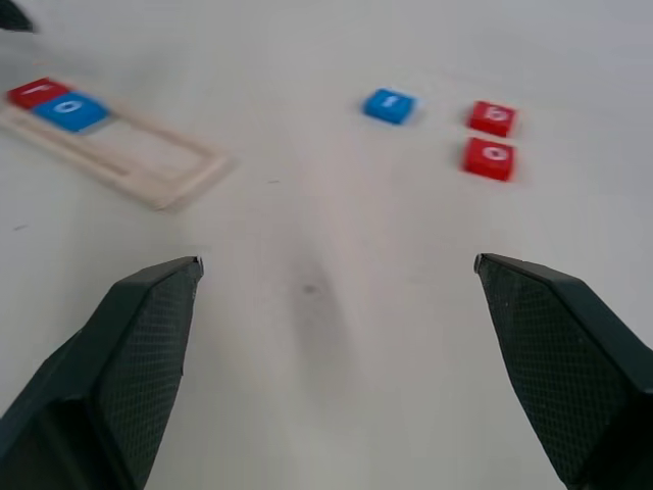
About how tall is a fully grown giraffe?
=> A fully grown giraffe is usually about 4.5 to 5.5 metres tall.
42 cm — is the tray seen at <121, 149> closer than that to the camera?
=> Yes
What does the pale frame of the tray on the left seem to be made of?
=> Light-coloured wood
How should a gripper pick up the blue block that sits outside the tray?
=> Grip it gently by two opposite sides and lift it straight up.
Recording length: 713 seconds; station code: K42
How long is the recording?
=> 713 seconds
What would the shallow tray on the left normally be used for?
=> Holding small pieces in place
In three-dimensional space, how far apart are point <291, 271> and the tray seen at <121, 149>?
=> Around 15.7 cm.
